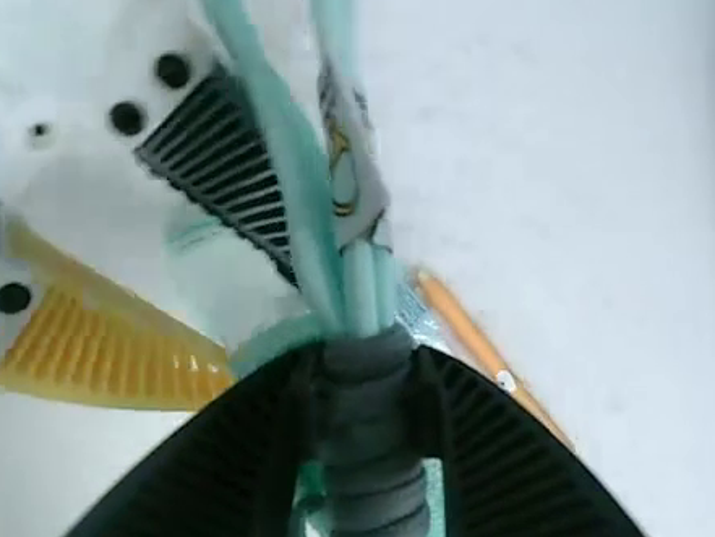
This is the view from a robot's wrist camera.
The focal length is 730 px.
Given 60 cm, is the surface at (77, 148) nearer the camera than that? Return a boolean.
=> true
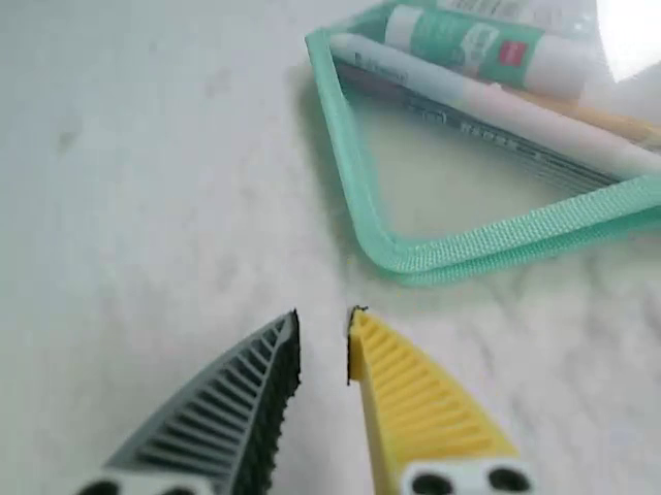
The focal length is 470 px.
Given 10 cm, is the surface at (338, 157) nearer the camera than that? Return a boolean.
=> false
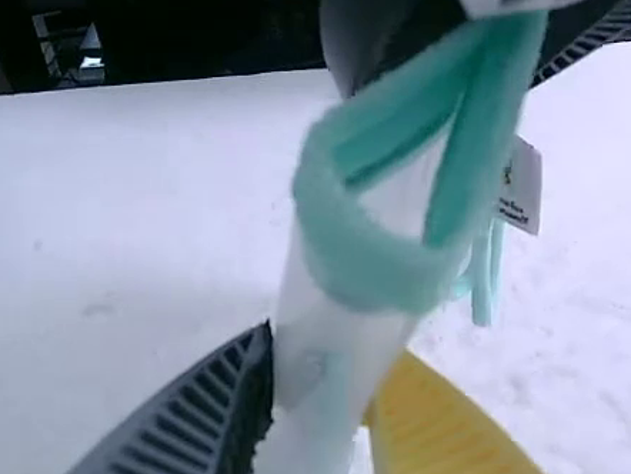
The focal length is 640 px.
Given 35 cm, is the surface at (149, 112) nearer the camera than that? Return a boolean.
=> false
